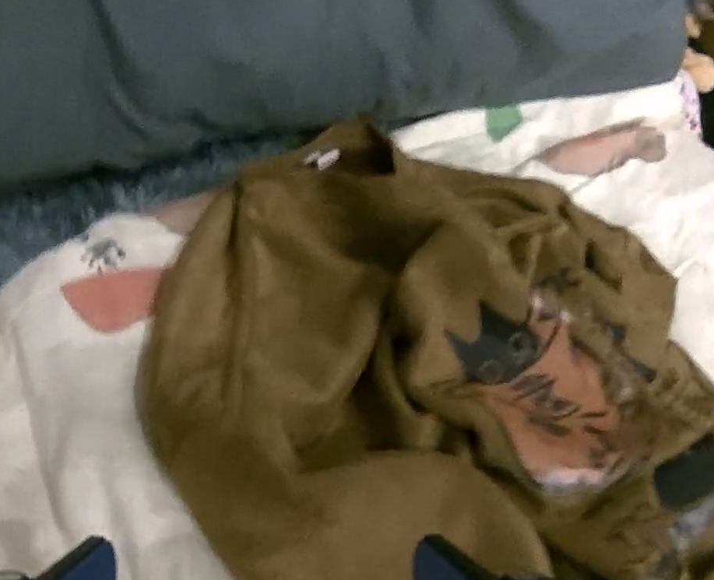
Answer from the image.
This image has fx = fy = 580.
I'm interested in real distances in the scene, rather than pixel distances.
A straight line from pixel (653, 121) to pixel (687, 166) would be 0.061 meters long.
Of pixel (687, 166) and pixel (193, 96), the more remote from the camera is pixel (687, 166).
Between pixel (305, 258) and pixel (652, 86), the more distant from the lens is pixel (652, 86).
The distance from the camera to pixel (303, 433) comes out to 0.237 meters.
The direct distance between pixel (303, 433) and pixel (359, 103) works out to 0.271 meters.
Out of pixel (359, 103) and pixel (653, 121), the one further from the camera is pixel (653, 121).
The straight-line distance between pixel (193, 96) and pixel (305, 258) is 0.122 meters.
